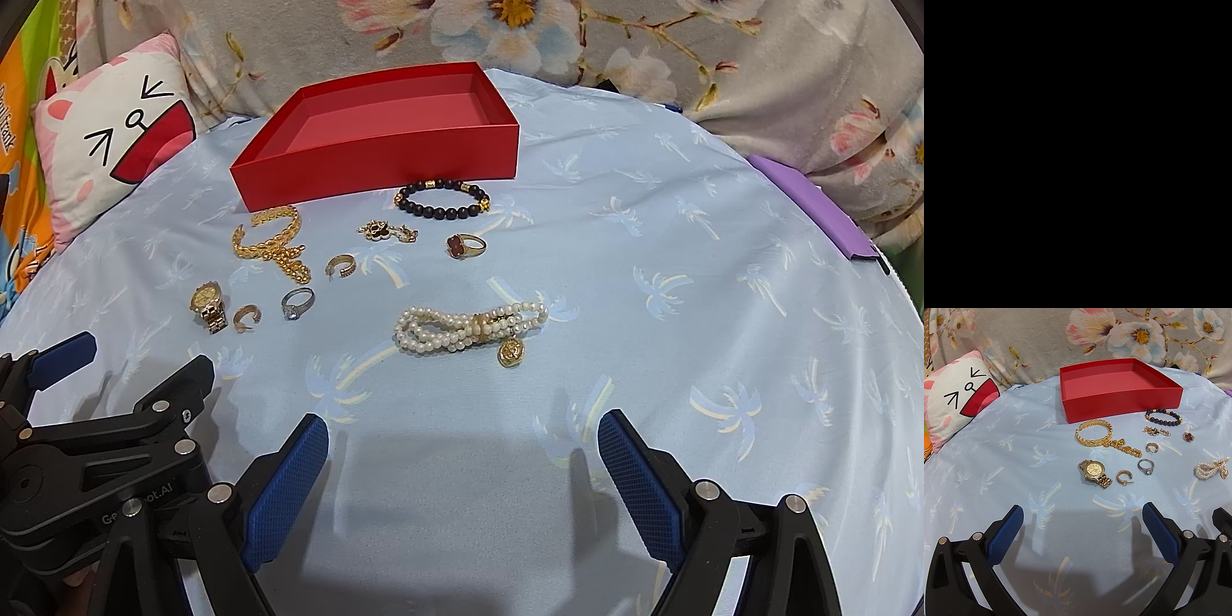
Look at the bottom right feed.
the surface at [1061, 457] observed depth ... 7.7 in.
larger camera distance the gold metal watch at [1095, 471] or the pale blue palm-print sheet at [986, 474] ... The pale blue palm-print sheet.
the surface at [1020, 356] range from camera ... 16.9 in.
